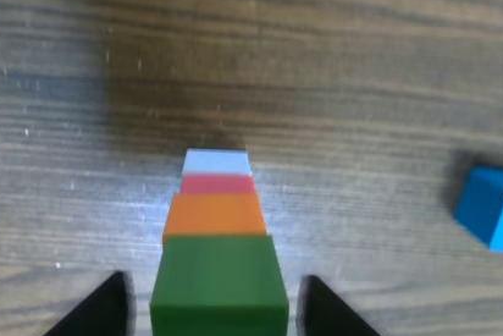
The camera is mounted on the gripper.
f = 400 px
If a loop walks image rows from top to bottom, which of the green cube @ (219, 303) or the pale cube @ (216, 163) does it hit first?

the pale cube

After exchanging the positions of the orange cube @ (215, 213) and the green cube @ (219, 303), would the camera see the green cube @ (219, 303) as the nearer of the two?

no

